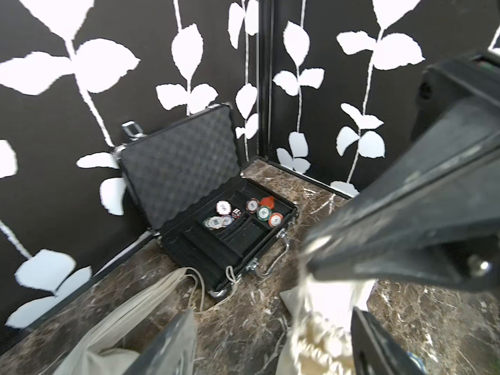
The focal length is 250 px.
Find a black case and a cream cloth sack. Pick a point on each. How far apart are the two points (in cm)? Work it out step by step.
Black case: at (180, 164), depth ≈ 57.5 cm
Cream cloth sack: at (94, 364), depth ≈ 30.1 cm
Offset in the image plane ≈ 25.0 cm
Depth offset = 57.5 - 30.1 = 27.4 cm
Distance = √(offset in the image plane² + depth offset²) = √(25.0² + 27.4²) = 37.1 cm
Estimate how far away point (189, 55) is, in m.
0.55
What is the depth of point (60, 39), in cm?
36.4
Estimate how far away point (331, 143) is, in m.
0.78
